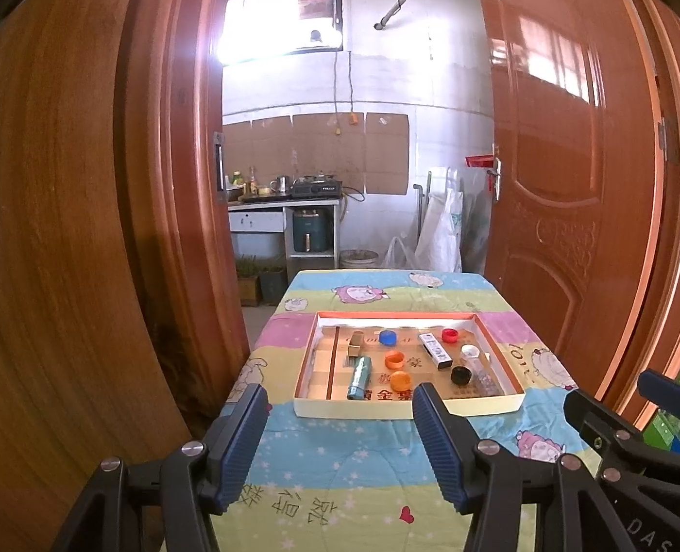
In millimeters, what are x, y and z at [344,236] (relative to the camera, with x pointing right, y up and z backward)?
(35, 303, -2296)

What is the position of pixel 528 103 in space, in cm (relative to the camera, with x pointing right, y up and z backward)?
(64.3, 62.7, -75.7)

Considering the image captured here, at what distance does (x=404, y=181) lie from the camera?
2.213m

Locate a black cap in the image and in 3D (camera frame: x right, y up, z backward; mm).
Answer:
(460, 375), at (171, -137, -381)

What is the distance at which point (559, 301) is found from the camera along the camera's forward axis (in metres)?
0.711

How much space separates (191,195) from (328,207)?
166.5 cm

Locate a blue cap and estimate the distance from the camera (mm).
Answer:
(388, 336), 486 mm

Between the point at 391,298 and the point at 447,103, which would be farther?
the point at 447,103

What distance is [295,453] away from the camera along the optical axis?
0.922 ft

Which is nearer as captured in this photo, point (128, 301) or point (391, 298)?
point (128, 301)

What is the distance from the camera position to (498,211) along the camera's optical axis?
1112 mm

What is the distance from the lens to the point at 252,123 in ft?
6.955

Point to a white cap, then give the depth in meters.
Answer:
(469, 349), 0.432 meters

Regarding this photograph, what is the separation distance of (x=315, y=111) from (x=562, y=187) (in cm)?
191.7

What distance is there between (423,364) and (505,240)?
0.888 metres

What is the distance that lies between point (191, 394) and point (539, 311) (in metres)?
0.984

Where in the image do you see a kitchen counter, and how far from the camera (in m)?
(280, 203), 1.798 m

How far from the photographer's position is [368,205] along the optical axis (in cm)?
224.5

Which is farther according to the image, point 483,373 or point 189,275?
point 483,373

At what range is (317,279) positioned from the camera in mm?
794

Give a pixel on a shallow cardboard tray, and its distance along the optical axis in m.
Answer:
(383, 407), 0.320 m

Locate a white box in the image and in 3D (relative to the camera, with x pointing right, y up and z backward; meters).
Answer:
[434,351], at (0.147, -0.114, -0.433)

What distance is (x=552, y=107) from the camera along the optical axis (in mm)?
634
